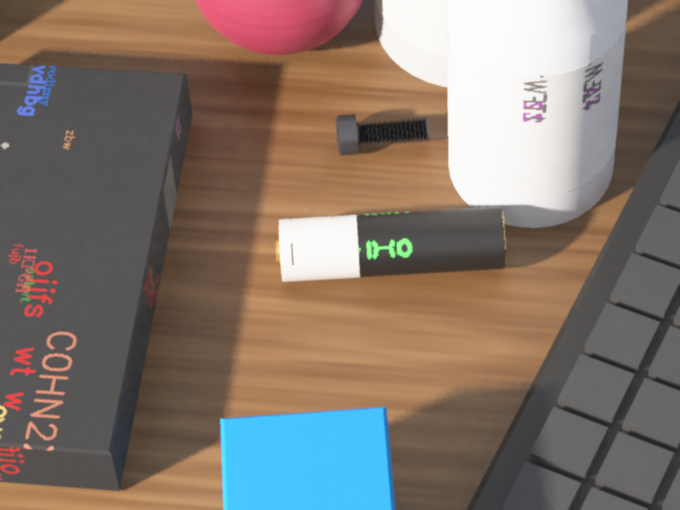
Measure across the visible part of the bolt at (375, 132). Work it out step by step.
True size: about 2.8 cm
Edge pixels: (336, 135), (428, 128)
Size in the image = sqrt((428 - 336)^2 + (135 - 128)^2) = 92 px
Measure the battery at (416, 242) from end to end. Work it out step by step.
True size: about 6.6 cm
Edge pixels: (275, 251), (504, 237)
Size in the image = sqrt((504 - 275)^2 + (251 - 237)^2) = 229 px
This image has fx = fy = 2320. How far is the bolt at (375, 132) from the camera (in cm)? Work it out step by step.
Depth = focal length * true size / size in the image = 2320 * 2.8 / 92 = 70.6 cm
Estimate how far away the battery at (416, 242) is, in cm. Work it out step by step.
Depth = focal length * true size / size in the image = 2320 * 6.6 / 229 = 66.9 cm
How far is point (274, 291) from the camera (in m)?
0.680
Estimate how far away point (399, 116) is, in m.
0.717
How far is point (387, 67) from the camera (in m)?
0.729
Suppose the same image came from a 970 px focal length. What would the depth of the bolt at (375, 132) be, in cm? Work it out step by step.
Depth = focal length * true size / size in the image = 970 * 2.8 / 92 = 29.5 cm
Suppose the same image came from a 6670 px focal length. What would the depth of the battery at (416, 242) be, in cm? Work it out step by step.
Depth = focal length * true size / size in the image = 6670 * 6.6 / 229 = 192.2 cm
